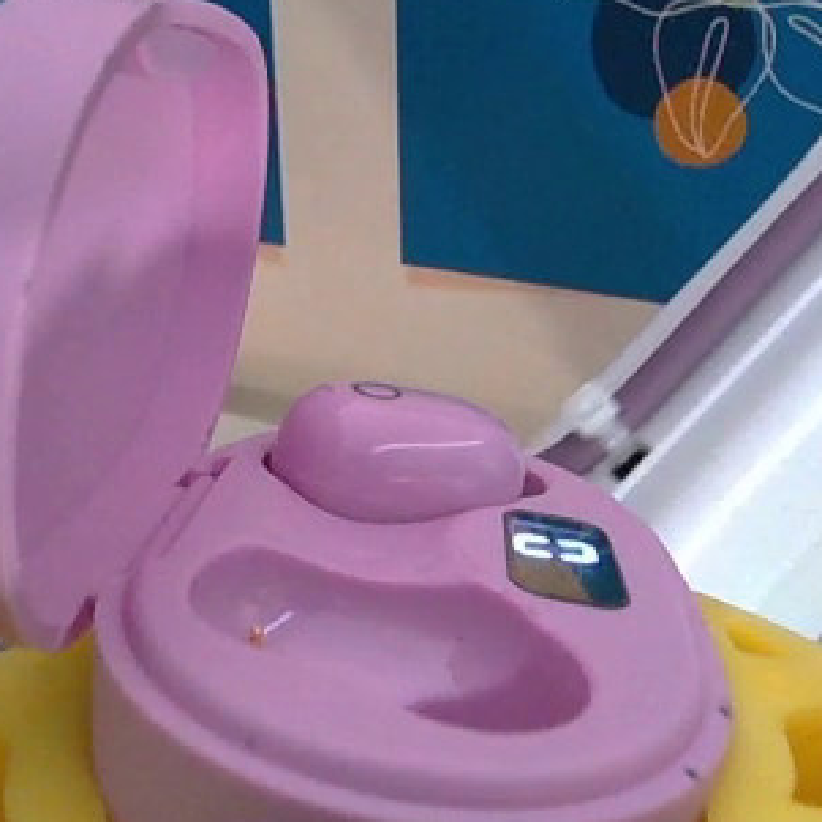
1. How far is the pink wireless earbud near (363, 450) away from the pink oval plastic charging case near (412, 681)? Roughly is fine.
About 2 centimeters.
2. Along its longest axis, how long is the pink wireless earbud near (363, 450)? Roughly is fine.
About 2 centimeters.
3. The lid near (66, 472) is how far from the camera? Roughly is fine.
About 7 centimeters.
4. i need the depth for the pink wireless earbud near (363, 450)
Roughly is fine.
About 8 centimeters.
